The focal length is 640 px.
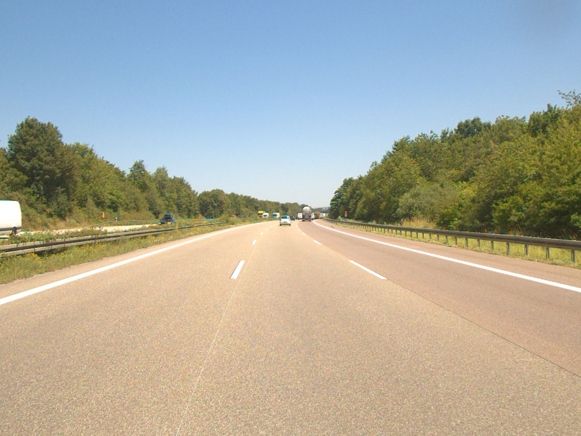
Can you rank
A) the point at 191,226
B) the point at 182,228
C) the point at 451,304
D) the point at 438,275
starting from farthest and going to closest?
the point at 191,226 → the point at 182,228 → the point at 438,275 → the point at 451,304

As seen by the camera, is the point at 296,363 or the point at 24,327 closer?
the point at 296,363

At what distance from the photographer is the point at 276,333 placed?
8.41 metres

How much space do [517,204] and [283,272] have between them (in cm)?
2579

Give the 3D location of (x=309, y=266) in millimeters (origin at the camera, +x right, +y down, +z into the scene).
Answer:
(591, 1442, 20032)

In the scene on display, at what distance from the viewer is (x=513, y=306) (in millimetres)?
10940

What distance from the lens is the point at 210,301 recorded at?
38.1 feet

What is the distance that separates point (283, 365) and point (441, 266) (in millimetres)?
14311

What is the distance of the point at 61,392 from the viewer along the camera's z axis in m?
5.62

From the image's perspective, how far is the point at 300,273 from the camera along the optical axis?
17577 mm

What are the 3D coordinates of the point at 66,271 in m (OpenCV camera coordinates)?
(-6.61, 1.49, 18.80)

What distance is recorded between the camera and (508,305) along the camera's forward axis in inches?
432

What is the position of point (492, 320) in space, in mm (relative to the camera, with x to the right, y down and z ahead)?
(3044, 1464, 9606)

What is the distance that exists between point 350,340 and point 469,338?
5.21ft

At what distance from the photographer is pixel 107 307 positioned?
10866 mm

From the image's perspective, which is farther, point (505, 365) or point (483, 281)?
point (483, 281)

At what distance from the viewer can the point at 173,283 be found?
48.6 feet

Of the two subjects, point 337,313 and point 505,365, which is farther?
point 337,313

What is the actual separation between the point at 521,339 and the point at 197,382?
431 centimetres

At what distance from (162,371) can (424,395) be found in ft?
8.42

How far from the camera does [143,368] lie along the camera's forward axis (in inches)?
259

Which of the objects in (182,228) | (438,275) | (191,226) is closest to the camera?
(438,275)

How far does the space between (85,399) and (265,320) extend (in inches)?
174
